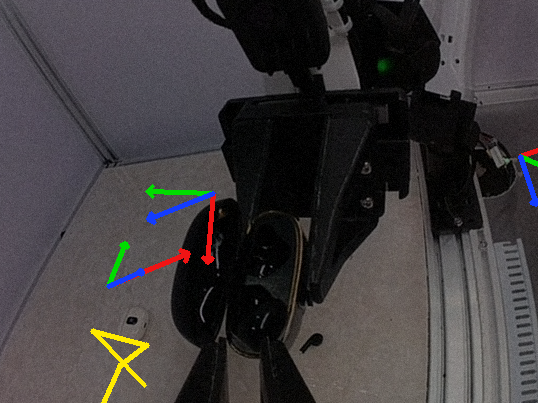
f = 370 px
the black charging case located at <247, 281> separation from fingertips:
3.4 centimetres
